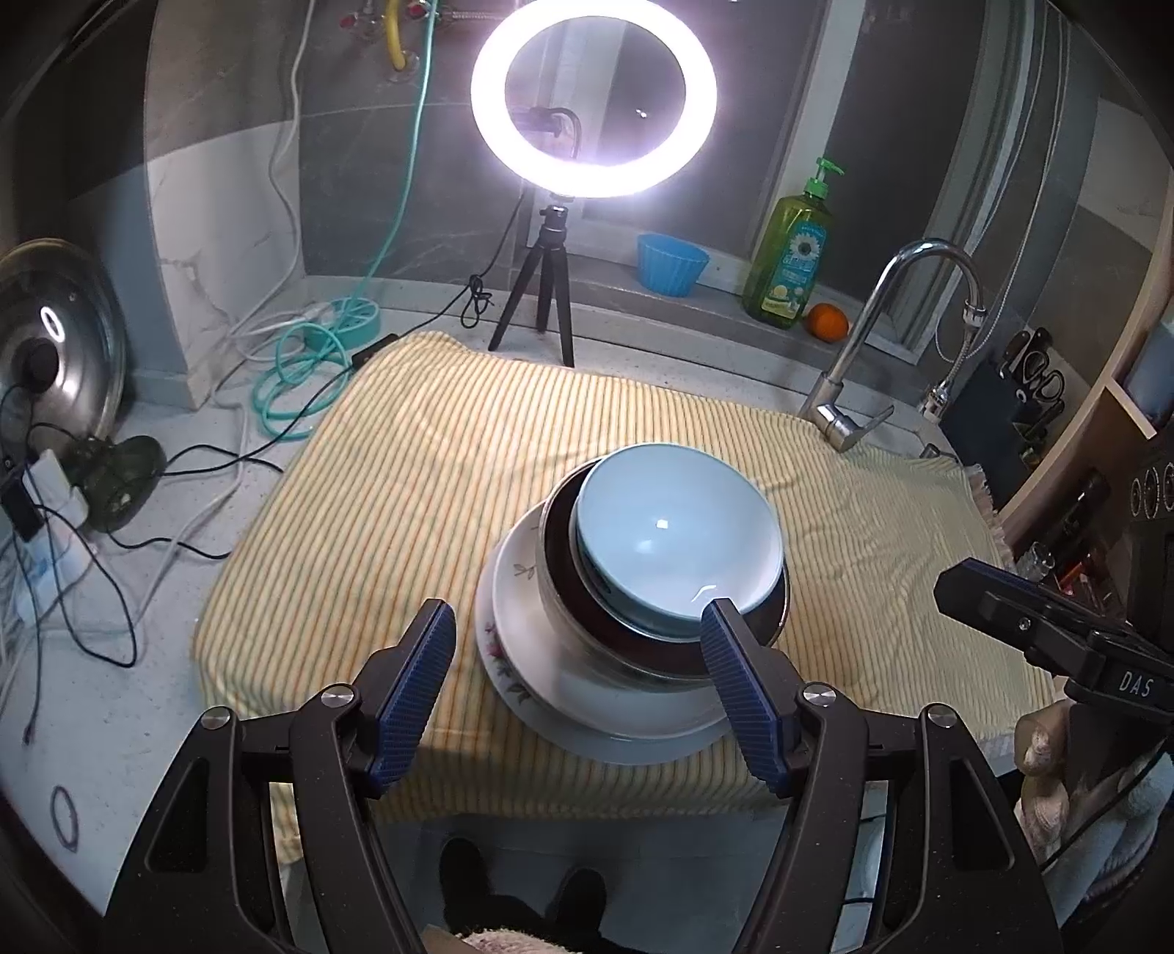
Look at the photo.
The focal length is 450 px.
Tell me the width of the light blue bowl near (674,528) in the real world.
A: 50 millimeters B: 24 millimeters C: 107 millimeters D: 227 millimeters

C

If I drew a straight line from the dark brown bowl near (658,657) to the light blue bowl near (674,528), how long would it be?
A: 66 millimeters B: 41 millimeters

A

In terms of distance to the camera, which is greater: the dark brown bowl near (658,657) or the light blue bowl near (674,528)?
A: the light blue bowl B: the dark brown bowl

A

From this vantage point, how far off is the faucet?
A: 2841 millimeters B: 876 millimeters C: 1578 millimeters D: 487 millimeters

D

